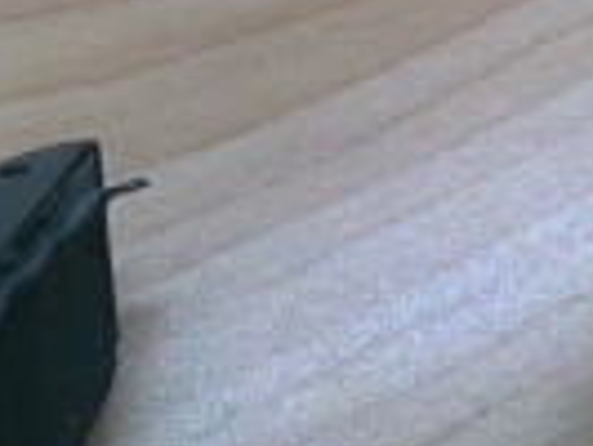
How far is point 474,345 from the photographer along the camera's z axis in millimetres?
112

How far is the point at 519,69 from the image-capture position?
0.131 metres

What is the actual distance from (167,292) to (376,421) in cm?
2.8

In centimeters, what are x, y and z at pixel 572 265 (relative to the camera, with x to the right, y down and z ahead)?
(3.4, 0.5, 11.7)

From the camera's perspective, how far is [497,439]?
10.6 cm

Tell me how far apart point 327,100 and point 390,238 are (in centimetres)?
2.1

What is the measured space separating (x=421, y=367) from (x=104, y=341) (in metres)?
0.036

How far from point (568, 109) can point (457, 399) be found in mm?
45

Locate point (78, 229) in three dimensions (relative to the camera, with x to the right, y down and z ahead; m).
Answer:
(-0.018, 0.001, 0.084)

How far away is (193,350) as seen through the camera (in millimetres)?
109

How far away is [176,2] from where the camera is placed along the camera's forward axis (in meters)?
0.132

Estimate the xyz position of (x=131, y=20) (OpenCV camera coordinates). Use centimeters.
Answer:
(-2.2, -2.7, 13.0)

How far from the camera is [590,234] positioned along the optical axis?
0.392ft

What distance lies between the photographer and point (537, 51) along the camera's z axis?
0.133 metres

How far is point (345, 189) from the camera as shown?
4.74 inches

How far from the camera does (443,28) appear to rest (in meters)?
0.134
